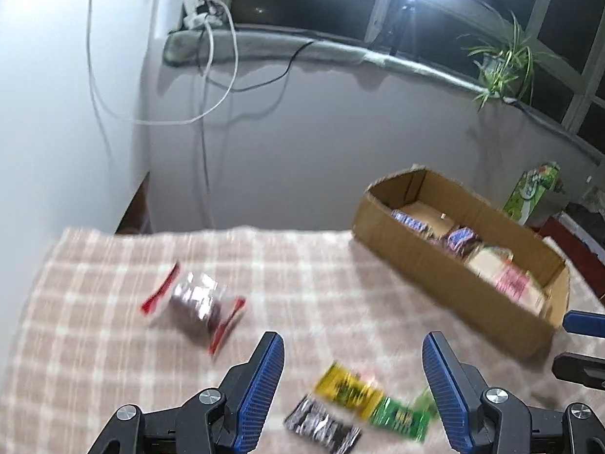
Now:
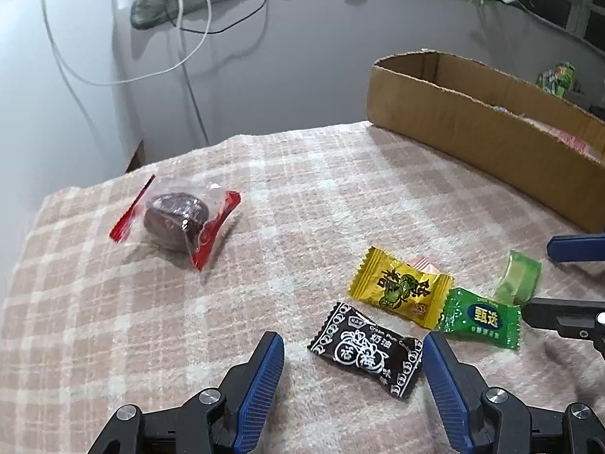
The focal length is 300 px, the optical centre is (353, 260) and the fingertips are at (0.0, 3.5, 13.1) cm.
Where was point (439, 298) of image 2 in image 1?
[373, 402]
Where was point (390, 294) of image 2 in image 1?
[341, 394]
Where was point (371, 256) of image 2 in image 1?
[333, 366]
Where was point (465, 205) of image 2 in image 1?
[411, 328]
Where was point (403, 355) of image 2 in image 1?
[343, 436]
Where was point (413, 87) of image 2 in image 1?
[392, 222]
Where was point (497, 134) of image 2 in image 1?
[450, 275]
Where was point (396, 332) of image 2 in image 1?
[341, 421]
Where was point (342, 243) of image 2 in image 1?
[314, 352]
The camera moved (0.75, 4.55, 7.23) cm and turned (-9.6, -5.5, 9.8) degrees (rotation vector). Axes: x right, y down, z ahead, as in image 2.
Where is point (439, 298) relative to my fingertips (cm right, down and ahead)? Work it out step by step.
Same point in image 1: (373, 402)
Lens distortion: too large to triangulate
Depth by eye: about 13.8 cm
Right of the camera: about 4.1 cm
Down from the camera: about 1.8 cm
Offset = (right, down, depth) - fingertips = (4.1, 1.8, 13.8) - (0.0, 3.5, 13.1) = (4.1, -1.7, 0.7) cm
Between the fingers? maybe
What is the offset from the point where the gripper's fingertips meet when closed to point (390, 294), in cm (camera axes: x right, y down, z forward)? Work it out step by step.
Same point in image 1: (341, 394)
Lens distortion: too large to triangulate
Depth by eye: about 14.3 cm
Right of the camera = (x - centre x) * depth / focal length = (390 - 353) * 14.3 / 300 = 1.8 cm
Down from the camera = (y - centre y) * depth / focal length = (294 - 260) * 14.3 / 300 = 1.6 cm
Offset = (right, down, depth) - fingertips = (1.8, 1.6, 14.3) - (0.0, 3.5, 13.1) = (1.8, -1.9, 1.2) cm
Between the fingers? no
